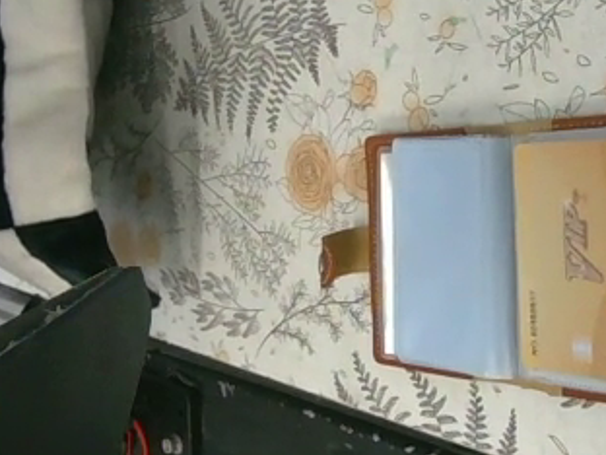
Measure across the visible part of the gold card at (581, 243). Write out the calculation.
Physical span: about 8.5 cm
Edge pixels: (578, 141), (586, 378)
Apparent span = sqrt((586 - 578)^2 + (378 - 141)^2) = 237 px
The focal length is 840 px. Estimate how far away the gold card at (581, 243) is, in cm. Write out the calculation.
Distance = focal length * physical span / apparent span = 840 * 8.5 / 237 = 30.1 cm
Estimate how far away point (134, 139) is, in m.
0.558
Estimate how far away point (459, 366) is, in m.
0.344
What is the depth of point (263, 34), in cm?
45.0
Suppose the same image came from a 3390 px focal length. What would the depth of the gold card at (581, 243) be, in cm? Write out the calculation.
Distance = focal length * physical span / apparent span = 3390 * 8.5 / 237 = 121.6 cm
